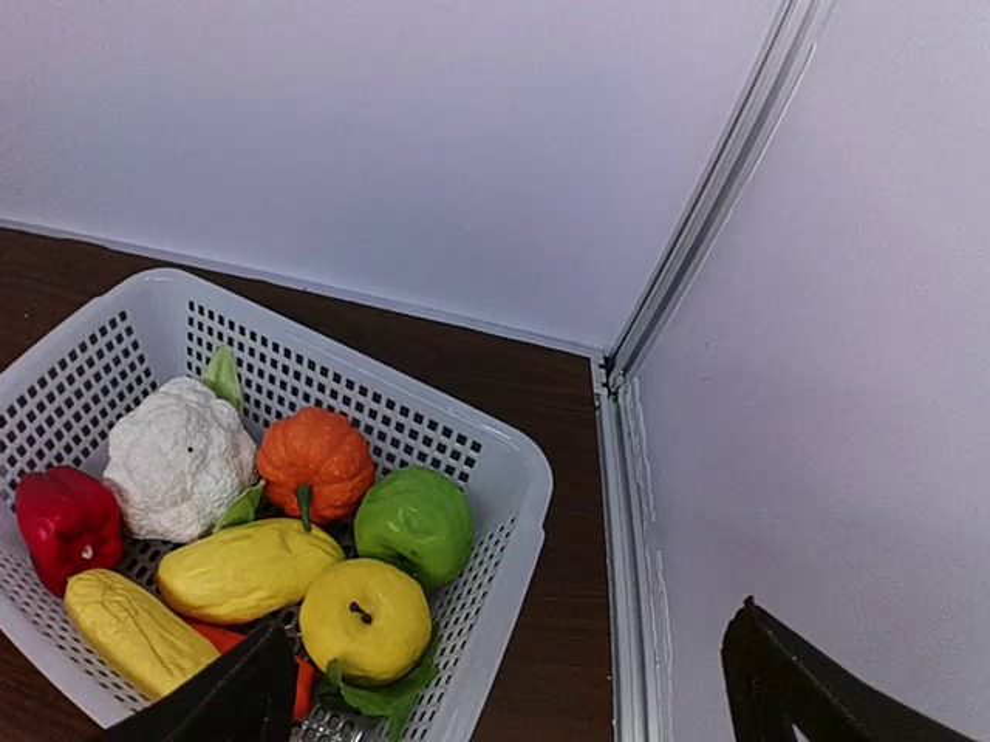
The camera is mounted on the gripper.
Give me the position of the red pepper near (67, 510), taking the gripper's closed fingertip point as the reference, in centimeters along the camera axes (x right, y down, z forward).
(-24.9, 2.7, 12.7)

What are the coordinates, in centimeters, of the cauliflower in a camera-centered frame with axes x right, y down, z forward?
(-19.8, 5.9, 27.7)

